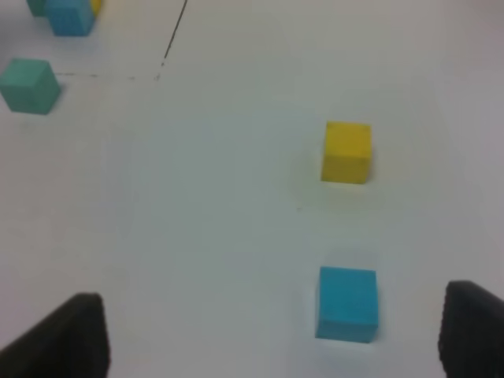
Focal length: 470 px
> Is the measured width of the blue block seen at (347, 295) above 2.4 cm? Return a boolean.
True
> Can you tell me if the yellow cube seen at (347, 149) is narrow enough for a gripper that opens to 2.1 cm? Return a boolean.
False
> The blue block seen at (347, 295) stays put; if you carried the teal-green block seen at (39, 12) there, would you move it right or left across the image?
Right.
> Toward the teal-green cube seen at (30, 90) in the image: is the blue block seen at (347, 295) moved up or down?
Up.
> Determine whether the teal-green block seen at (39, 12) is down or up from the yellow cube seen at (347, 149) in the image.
Up.
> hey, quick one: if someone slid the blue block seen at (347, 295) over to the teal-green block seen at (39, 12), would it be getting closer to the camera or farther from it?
Farther.
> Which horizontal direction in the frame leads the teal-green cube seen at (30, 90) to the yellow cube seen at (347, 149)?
Right.
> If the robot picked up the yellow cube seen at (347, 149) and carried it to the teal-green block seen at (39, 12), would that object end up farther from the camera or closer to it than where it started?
Farther.
